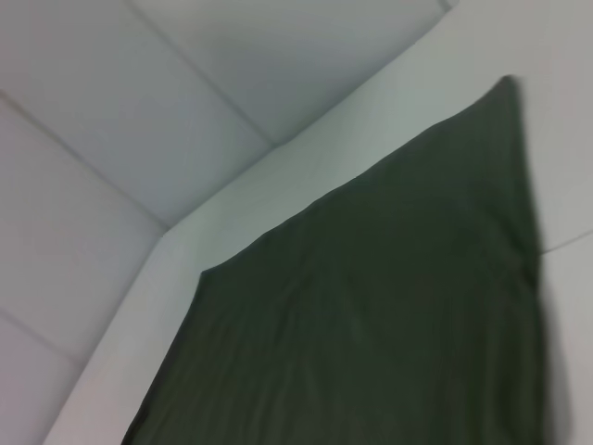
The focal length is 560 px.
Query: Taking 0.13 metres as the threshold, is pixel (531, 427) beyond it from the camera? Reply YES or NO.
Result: YES.
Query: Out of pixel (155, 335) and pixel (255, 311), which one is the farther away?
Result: pixel (155, 335)
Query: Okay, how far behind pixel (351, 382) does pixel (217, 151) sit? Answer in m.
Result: 0.699
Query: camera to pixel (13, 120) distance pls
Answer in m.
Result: 1.163
